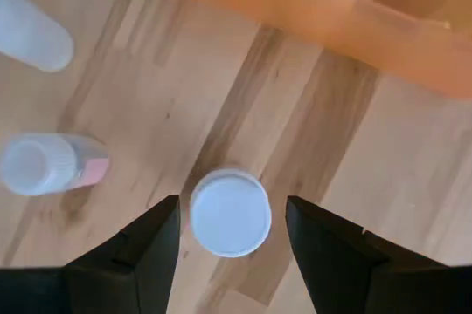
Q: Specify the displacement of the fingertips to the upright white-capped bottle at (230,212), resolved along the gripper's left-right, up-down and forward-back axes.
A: left 2 mm, down 10 mm, forward 12 mm
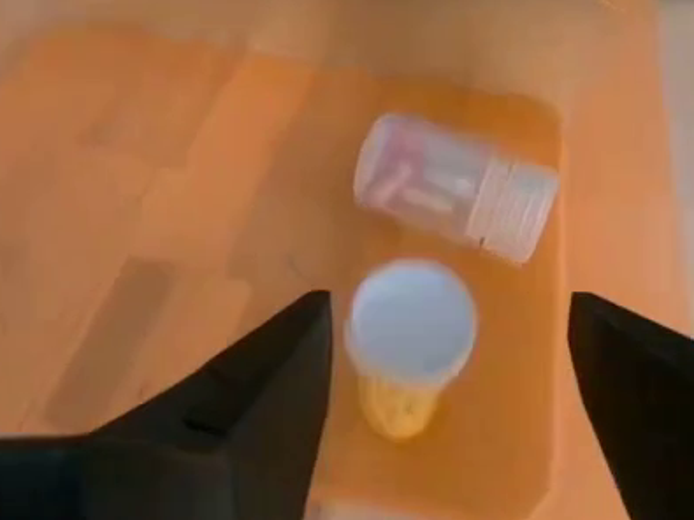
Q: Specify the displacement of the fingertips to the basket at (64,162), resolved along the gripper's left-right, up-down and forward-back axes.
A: left 138 mm, up 0 mm, forward 109 mm
